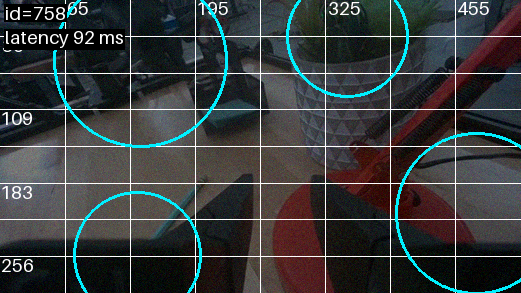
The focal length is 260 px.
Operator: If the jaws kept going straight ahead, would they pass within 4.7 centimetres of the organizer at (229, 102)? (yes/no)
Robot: no
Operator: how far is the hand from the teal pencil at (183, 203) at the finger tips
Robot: 21.6 centimetres
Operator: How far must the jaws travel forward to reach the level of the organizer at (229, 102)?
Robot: 36.4 centimetres
